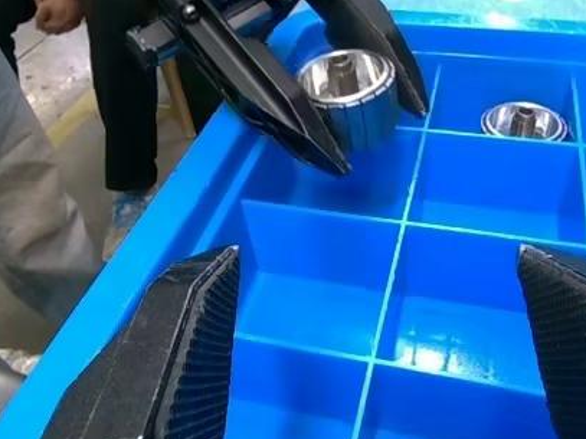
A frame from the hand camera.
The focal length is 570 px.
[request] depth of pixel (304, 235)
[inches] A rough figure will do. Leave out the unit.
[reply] 7
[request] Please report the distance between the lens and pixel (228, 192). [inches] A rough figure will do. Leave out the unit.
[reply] 7
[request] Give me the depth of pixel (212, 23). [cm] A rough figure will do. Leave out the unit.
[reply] 18
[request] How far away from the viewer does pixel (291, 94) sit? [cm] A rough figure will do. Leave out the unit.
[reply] 17
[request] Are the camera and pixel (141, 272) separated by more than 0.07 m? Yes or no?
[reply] yes
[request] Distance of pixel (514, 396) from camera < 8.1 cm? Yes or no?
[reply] no
